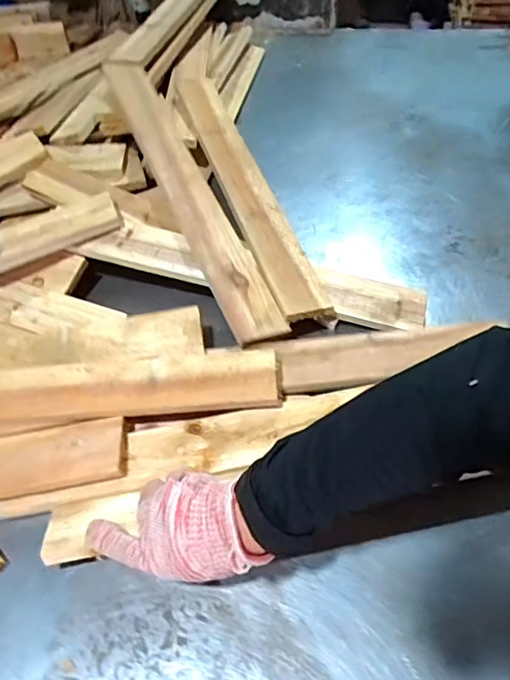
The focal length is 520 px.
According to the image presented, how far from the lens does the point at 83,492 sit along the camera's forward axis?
0.51 m

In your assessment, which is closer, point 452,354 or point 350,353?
point 452,354

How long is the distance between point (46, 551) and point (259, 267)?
14.79 inches

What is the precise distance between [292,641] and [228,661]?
5.5 cm

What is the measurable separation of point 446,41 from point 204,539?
1.16 meters

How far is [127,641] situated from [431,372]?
35.0 cm

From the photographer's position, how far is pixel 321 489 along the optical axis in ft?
1.07

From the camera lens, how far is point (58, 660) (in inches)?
17.23

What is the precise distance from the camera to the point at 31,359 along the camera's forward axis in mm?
570

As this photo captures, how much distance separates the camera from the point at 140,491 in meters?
0.49

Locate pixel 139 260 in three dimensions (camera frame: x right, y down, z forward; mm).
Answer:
(-146, -100, 656)

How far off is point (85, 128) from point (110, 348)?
0.42 metres

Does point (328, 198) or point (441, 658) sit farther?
point (328, 198)

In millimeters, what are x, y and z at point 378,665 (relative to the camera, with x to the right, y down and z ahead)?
(100, 264, 421)

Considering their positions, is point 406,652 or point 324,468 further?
point 406,652

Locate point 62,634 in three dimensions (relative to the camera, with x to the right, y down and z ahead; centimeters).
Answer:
(-16.7, 25.5, 45.0)

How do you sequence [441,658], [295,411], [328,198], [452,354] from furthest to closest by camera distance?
[328,198], [295,411], [441,658], [452,354]

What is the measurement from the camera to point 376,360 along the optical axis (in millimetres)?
558

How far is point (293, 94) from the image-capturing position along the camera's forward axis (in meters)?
0.99

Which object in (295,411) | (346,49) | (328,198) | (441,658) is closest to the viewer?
(441,658)

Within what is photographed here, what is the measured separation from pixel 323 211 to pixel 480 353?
0.54 m

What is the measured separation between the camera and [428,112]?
3.024ft

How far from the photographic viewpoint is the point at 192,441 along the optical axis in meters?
0.52
